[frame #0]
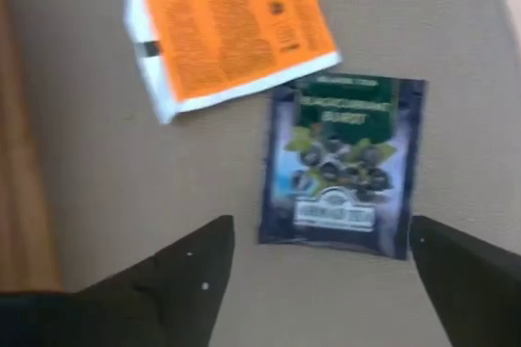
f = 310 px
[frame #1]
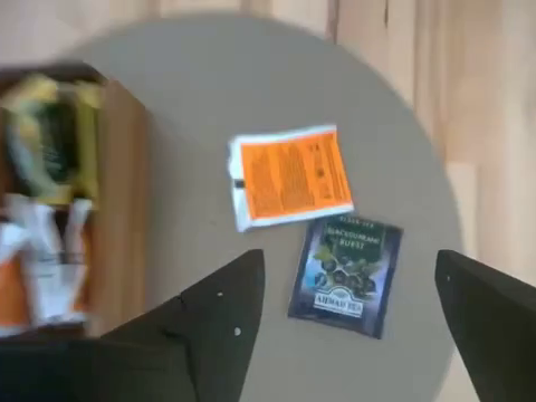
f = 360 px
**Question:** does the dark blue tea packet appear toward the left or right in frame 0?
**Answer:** right

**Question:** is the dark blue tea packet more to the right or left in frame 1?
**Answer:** right

